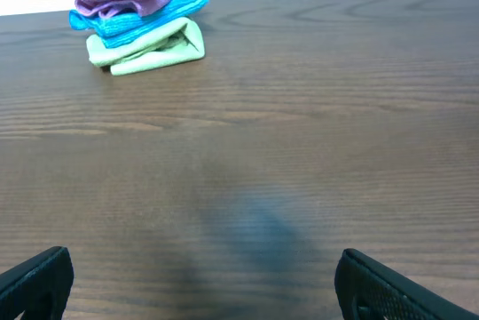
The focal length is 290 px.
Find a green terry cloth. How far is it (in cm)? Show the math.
Pixel: (169, 45)
Endpoints: (90, 58), (201, 36)
Size in pixels = √((201 − 90)² + (58 − 36)²) = 113 px
Actual size ≈ 14.9 cm
Distance = focal length × actual size ÷ size in pixels = 290 × 14.9 ÷ 113 = 38.2 cm
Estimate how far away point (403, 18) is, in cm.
44.4
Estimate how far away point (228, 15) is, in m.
0.487
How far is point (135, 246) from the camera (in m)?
0.230
